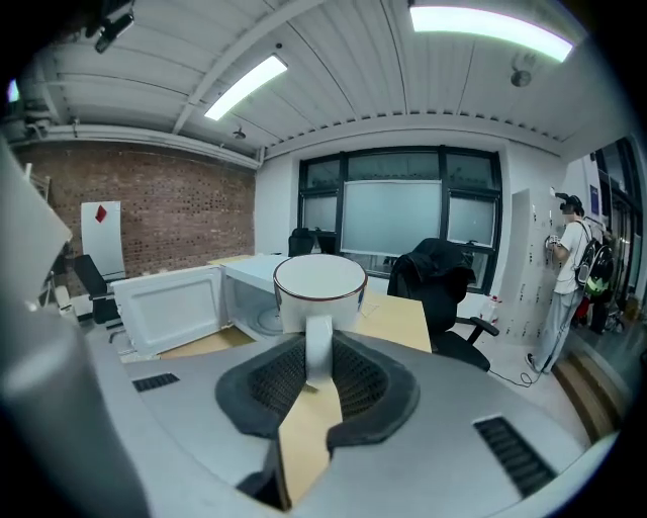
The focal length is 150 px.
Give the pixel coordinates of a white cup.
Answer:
(318,288)

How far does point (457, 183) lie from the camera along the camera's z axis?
70.70 inches

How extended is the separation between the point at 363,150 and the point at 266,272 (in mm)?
2939

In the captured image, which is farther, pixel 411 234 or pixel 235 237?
pixel 235 237

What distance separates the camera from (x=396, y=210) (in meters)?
2.352

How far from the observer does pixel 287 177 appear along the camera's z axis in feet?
9.494

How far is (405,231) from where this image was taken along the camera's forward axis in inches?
91.53

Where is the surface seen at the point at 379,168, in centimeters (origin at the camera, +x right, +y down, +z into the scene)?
(102.2, -157.5, 239.5)

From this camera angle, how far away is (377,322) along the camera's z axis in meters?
0.648

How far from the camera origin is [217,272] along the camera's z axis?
47.5 centimetres

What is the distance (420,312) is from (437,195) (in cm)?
222.0

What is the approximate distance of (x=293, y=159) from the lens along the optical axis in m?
2.815

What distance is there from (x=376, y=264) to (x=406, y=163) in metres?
1.851

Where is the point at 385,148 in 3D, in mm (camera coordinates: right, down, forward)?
(1104, -1889, 2210)

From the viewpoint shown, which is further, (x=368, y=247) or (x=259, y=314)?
(x=368, y=247)

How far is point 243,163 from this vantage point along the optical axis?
9.013 feet

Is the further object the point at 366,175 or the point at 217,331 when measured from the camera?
the point at 366,175

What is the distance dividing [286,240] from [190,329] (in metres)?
2.790

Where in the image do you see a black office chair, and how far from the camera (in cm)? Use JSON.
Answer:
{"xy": [445, 288], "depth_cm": 91.8}
